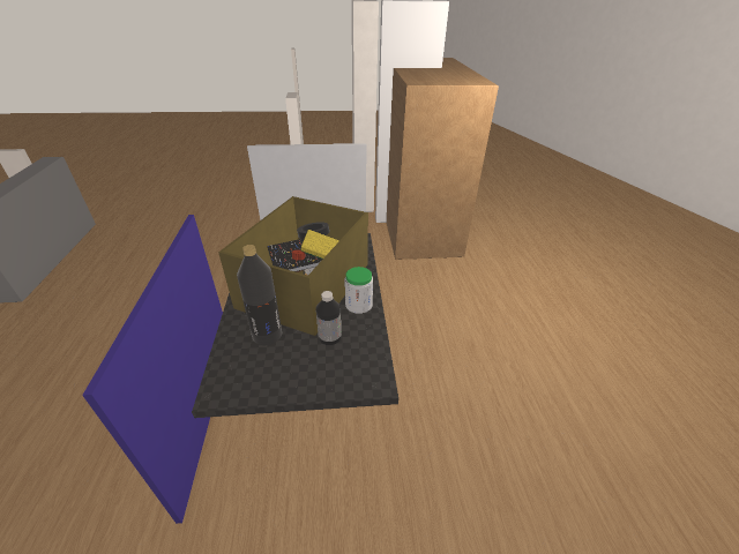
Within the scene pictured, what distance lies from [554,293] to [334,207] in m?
1.586

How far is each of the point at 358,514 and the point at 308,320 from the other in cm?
73.7

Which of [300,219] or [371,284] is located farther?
[300,219]

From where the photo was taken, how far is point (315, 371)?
1.051 m

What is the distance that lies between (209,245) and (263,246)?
1549mm

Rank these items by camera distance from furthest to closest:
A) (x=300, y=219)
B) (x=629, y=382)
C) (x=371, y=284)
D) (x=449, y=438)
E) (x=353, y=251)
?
1. (x=629, y=382)
2. (x=449, y=438)
3. (x=300, y=219)
4. (x=353, y=251)
5. (x=371, y=284)

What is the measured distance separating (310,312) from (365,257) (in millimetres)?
383

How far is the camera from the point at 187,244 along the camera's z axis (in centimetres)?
144.7

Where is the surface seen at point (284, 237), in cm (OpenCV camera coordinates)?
(-31.0, -14.6, 140.7)

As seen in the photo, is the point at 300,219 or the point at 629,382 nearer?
the point at 300,219

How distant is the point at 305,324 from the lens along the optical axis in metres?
1.143

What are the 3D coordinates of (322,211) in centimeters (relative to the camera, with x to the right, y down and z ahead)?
(-16.8, -23.4, 137.8)

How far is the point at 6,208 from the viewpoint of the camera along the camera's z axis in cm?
208.2

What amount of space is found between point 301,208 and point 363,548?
1.167 meters

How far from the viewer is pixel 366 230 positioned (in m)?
1.343

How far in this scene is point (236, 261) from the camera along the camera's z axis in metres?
1.102

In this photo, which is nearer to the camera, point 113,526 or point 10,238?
point 113,526

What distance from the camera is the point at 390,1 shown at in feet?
6.872

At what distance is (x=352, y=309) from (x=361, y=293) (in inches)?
3.00

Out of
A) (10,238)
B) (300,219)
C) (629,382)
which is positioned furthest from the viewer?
(10,238)

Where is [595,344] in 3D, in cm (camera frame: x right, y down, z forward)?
(115.7, 34.6, 197.2)

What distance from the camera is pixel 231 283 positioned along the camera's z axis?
1.171m

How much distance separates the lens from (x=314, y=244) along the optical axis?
1.198m
